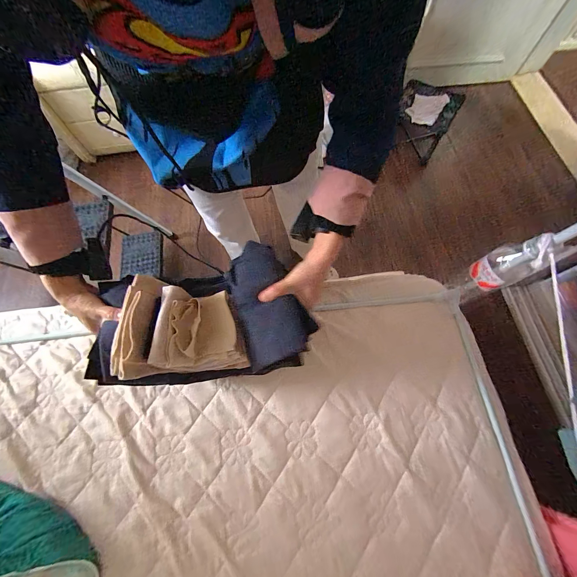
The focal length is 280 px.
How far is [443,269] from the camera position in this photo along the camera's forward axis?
2.098ft

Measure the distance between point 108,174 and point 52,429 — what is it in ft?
4.233

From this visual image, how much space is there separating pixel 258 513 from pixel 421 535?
27.7 cm

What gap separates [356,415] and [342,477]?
0.106 metres

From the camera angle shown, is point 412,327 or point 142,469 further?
point 412,327

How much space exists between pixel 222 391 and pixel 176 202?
1.100 meters

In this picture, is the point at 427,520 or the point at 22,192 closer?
the point at 22,192

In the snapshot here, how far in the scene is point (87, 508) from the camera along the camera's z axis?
1.571ft

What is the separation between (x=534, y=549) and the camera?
0.466m

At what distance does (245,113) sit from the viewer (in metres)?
0.488

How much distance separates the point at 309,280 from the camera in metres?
0.431

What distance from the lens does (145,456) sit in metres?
0.504

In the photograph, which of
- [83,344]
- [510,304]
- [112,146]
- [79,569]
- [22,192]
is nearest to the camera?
[22,192]

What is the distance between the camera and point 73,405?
0.538 meters

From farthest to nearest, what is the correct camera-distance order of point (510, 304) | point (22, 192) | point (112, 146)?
point (112, 146), point (510, 304), point (22, 192)

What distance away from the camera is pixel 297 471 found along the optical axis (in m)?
0.494

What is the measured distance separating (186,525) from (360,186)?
0.611 m

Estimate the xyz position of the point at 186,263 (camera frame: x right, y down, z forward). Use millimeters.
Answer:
(-451, -109, 1229)

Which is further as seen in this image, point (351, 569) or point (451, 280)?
point (451, 280)

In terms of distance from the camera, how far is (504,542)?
467mm

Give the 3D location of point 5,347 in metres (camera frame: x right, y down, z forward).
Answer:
(-0.592, 0.124, 0.582)

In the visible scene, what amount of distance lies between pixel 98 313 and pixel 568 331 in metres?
1.477

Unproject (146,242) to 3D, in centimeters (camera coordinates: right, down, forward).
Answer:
(-58.9, -18.9, 115.2)
